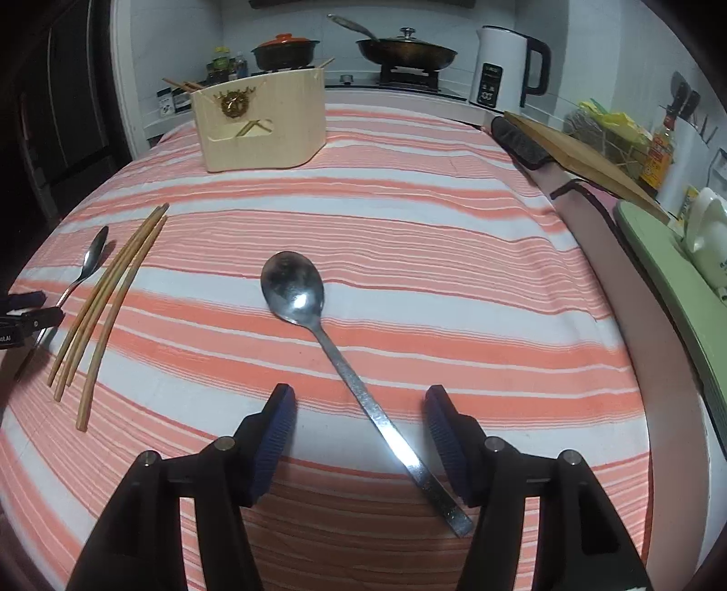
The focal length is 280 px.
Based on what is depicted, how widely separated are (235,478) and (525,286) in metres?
0.205

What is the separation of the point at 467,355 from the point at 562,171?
0.260 m

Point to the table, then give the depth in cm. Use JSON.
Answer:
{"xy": [454, 237], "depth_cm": 21.1}

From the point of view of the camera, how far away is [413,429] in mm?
121

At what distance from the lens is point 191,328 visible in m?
0.154

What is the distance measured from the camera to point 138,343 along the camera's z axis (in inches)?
5.68

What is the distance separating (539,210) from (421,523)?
30.9 centimetres

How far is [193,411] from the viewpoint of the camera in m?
0.121

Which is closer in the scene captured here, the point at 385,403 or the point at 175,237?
the point at 385,403

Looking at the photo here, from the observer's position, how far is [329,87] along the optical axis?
0.568 metres

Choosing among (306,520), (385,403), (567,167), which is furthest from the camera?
(567,167)

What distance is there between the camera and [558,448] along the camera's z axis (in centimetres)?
10.6

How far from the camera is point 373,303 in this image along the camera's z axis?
168 millimetres

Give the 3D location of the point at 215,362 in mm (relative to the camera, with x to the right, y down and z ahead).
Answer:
(-81, 27, 140)

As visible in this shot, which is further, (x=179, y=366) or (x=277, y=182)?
(x=277, y=182)

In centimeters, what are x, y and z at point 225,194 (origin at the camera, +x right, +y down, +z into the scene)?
(-14.8, -13.3, 26.4)

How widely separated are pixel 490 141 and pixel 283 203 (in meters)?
0.424

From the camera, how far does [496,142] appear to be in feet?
1.333
